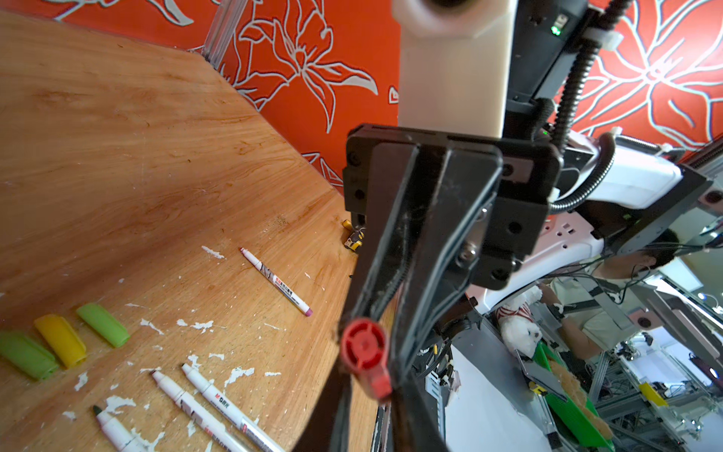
If a sideways scanning beam hits the red cap located at column 365, row 345 after the green cap located at column 91, row 313, is it travelling toward the left or right? Format: JSON
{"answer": "right"}

Along the image's horizontal, which way should someone push the yellow cap located at column 71, row 355 to move it toward the red cap located at column 365, row 345, left or right? Format: JSON
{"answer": "right"}

If the green cap located at column 91, row 313 and the red cap located at column 365, row 345 were lined up directly in front of the lens without changing how far each is from it, which would be at least partly hidden, the red cap located at column 365, row 345 or the green cap located at column 91, row 313? Format: JSON
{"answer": "the green cap"}

Sliding the green cap located at column 91, row 313 straight sideways out of the frame, which way is the longer trip, left or right? Format: JSON
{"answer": "right"}

After exchanging the positions of the red cap located at column 365, row 345 and the green cap located at column 91, row 313, would the camera see the green cap located at column 91, row 313 as the more distant of the two? Format: JSON
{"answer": "no"}

